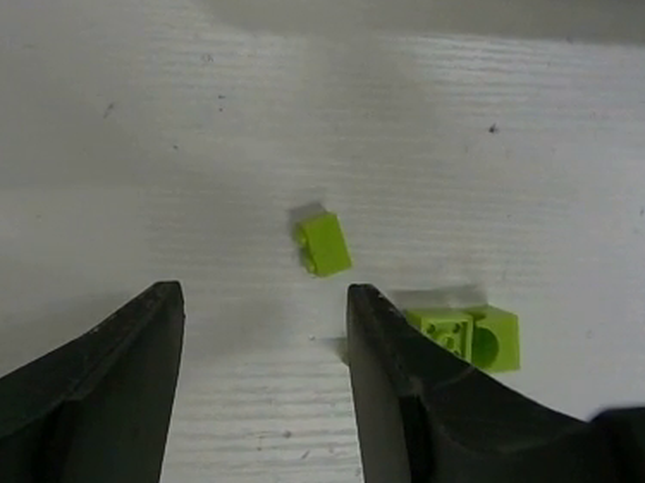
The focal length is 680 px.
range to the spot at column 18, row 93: 16.3 cm
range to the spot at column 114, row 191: 17.2 cm
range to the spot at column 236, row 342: 18.6 cm
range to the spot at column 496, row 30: 19.8 cm
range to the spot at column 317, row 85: 18.5 cm
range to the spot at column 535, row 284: 21.1 cm
